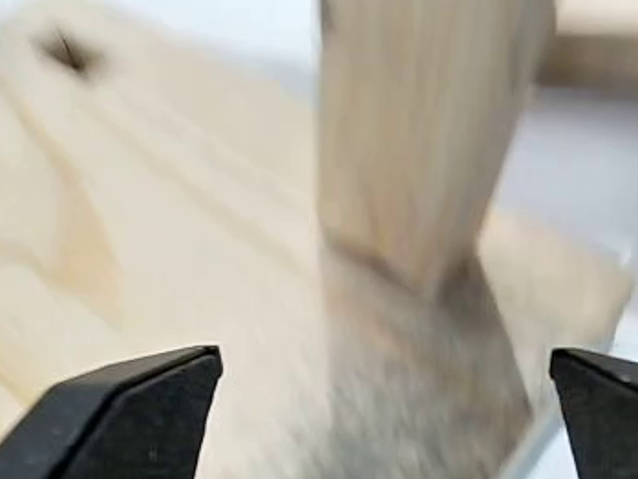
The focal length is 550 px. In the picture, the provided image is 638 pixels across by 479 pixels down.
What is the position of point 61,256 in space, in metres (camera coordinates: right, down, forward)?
(-0.065, 0.005, 0.149)

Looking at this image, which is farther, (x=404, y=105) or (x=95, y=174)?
(x=95, y=174)

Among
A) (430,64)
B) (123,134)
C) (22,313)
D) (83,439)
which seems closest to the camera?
(83,439)

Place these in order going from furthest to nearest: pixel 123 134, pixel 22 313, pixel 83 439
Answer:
pixel 123 134, pixel 22 313, pixel 83 439

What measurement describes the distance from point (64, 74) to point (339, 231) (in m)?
0.125

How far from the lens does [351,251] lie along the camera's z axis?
13.8 centimetres

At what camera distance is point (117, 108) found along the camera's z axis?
195mm

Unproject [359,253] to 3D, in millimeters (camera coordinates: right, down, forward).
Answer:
(10, 4, 138)

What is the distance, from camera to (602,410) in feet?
0.242

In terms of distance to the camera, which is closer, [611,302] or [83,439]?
[83,439]

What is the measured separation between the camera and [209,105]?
0.186 metres

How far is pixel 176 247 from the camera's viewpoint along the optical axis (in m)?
0.151

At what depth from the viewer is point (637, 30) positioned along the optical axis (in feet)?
0.665

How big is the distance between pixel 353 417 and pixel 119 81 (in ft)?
0.477

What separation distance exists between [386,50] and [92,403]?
0.078 m

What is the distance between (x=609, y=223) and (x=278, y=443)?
0.391 ft

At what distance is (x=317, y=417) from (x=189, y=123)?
4.23 inches

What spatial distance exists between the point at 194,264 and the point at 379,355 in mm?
55

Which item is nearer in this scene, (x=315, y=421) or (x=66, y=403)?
(x=66, y=403)

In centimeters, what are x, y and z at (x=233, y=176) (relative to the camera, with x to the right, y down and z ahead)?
(-2.4, -1.7, 16.6)

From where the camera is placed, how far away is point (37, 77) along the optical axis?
205 mm

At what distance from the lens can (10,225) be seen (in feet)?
0.518

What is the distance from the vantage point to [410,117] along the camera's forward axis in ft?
0.369
